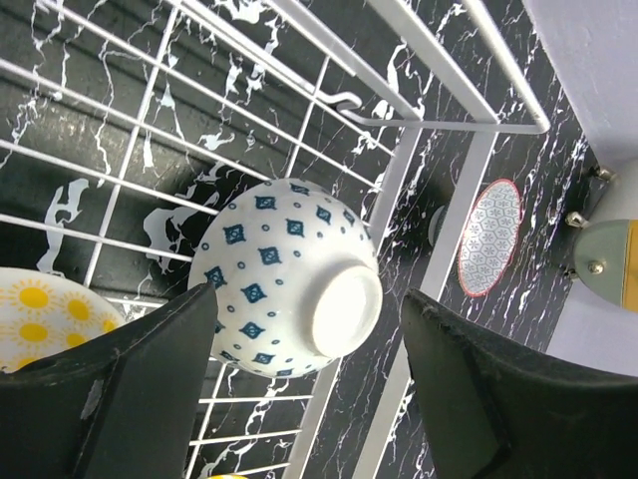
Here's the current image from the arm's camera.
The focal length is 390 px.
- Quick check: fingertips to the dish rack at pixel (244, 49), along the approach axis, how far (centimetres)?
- 15.2 cm along the approach axis.
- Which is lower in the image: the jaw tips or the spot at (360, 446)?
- The spot at (360, 446) is lower in the image.
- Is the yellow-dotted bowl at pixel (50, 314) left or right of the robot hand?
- From what I can see, left.
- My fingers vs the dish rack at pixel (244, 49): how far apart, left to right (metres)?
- Should be 0.039 m to the left.
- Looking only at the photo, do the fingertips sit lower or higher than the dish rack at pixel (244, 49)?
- In the photo, the fingertips appear lower than the dish rack at pixel (244, 49).
